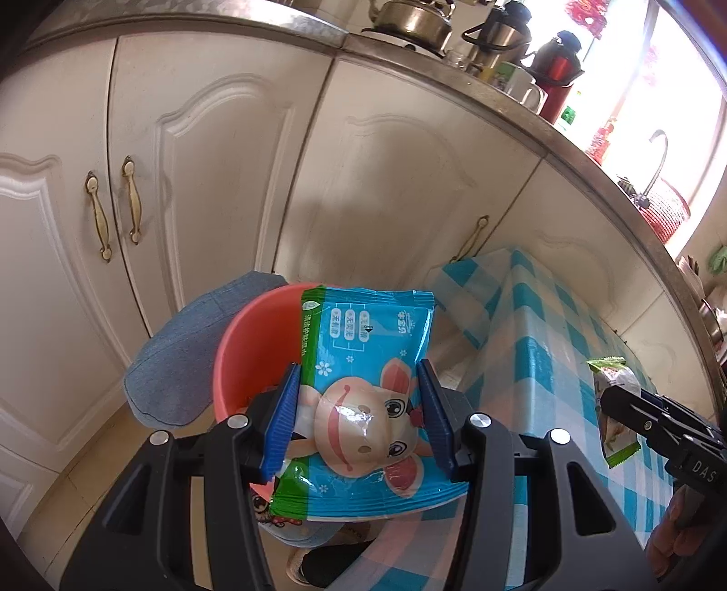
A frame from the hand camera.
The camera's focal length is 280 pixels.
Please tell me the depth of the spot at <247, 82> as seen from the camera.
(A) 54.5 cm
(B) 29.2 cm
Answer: B
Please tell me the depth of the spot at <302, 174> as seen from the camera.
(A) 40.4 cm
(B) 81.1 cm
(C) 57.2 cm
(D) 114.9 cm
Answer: C
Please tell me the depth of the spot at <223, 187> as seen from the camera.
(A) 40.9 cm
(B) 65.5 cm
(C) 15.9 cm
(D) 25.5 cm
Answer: A
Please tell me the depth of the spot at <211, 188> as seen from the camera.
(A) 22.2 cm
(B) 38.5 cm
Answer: B
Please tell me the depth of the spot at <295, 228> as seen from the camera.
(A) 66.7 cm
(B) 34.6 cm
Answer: A
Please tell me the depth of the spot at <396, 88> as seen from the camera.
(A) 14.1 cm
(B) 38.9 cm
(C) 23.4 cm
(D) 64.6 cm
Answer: B
